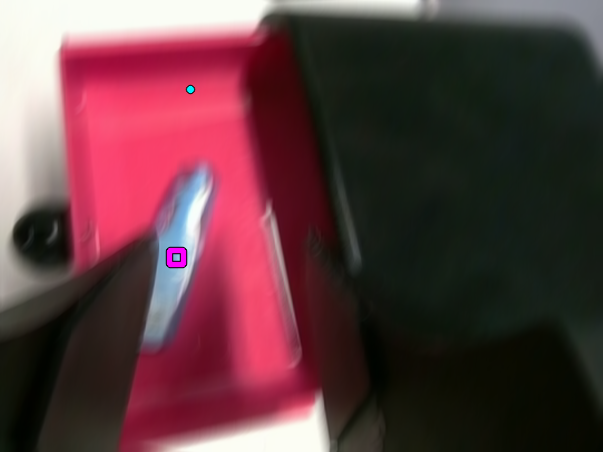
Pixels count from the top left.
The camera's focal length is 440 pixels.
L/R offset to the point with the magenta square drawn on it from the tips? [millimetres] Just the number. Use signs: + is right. -25
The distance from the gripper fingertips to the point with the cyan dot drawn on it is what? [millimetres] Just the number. 111
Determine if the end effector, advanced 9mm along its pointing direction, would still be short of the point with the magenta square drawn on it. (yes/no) yes
